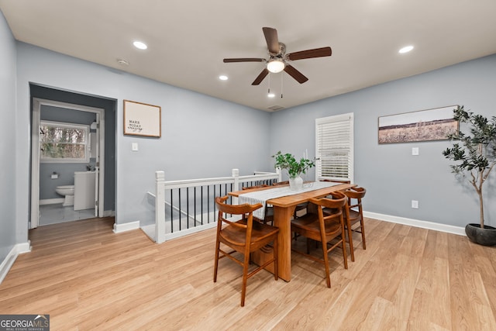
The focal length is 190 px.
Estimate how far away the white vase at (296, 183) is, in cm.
261.1
